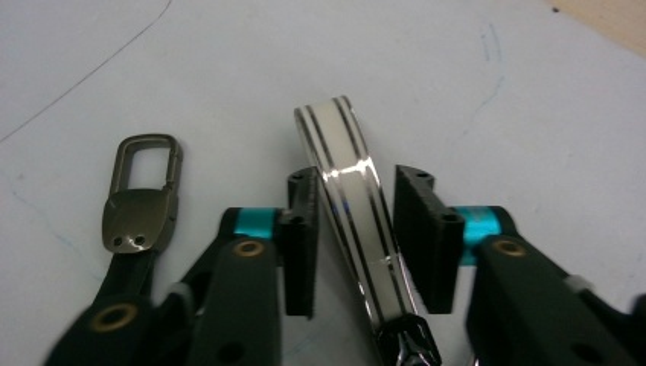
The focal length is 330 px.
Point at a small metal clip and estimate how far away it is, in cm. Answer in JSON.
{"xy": [140, 209], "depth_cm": 10.3}
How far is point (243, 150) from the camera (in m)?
0.120
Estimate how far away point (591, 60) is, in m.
0.139
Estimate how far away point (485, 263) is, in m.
0.065
